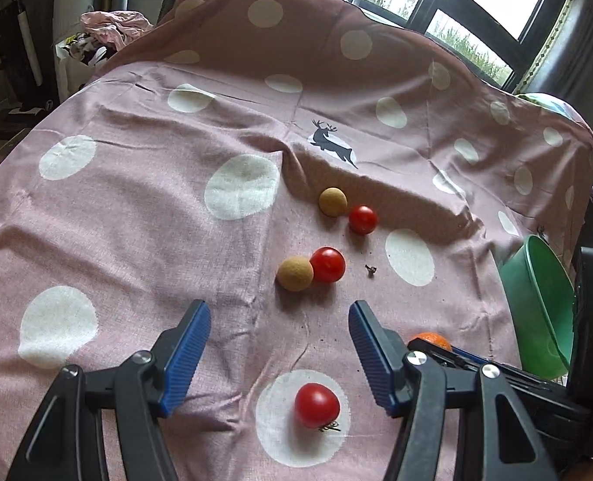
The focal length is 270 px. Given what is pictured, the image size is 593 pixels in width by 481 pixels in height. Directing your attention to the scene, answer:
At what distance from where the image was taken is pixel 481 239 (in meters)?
0.27

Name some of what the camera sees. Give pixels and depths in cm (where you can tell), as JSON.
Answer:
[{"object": "green bowl", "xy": [540, 305]}, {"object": "red tomato", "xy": [316, 404], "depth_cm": 13.1}, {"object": "tan ball", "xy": [294, 274], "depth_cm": 18.5}]

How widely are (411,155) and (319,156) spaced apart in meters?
0.22

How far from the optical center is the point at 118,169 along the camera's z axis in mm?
201

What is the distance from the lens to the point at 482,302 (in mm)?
237

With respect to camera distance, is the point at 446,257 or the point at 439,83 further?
the point at 439,83

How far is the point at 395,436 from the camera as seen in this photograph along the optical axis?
5.85 inches

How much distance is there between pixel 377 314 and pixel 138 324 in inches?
7.12

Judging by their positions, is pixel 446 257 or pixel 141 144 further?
pixel 446 257

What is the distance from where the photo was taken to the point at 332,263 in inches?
7.86

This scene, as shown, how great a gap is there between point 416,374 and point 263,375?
11.1 cm

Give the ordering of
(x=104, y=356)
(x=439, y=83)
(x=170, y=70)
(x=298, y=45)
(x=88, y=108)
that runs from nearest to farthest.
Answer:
(x=104, y=356) → (x=88, y=108) → (x=170, y=70) → (x=298, y=45) → (x=439, y=83)

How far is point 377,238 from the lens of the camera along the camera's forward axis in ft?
0.86

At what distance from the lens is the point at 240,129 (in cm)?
27.8

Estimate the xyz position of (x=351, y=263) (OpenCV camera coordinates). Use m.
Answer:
(0.049, 0.021, 0.233)

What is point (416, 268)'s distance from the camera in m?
0.26

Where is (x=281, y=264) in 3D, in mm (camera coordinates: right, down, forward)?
(-11, 17, 191)

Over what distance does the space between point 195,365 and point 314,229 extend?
17.2 centimetres
